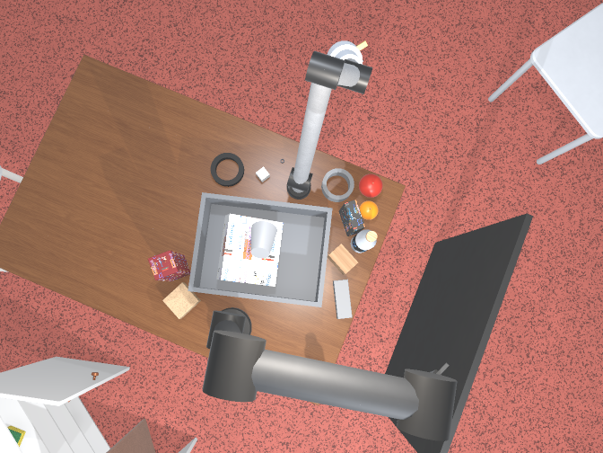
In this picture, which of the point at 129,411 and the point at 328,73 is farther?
the point at 129,411

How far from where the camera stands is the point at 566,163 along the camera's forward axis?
8.171 ft

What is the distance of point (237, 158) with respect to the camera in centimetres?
165.7

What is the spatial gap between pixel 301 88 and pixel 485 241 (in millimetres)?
1212

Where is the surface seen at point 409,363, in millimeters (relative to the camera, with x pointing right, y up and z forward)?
(427, -542, 2034)

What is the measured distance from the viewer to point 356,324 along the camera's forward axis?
2361 mm

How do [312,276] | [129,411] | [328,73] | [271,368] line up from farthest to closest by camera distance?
1. [129,411]
2. [312,276]
3. [328,73]
4. [271,368]

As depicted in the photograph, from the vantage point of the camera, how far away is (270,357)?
2.912 feet

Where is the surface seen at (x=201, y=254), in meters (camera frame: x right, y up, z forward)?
(-0.313, -0.088, 1.583)

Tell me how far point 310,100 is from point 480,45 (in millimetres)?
1795

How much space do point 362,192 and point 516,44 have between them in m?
1.492

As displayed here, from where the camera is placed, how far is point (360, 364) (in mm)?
2339

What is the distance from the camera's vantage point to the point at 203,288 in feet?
4.943

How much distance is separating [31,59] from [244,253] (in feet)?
5.677

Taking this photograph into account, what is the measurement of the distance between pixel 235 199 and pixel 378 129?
1163 mm

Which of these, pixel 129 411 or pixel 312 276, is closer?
pixel 312 276

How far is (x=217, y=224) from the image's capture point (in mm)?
1649

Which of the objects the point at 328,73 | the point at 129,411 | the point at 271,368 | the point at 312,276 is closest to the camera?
the point at 271,368

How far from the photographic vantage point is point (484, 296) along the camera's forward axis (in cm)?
157.3

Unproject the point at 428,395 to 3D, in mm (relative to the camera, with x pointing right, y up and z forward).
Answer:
(223, -296, 905)

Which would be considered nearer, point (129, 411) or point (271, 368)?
point (271, 368)

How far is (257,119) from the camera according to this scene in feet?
8.095

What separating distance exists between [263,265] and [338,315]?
28.3 cm
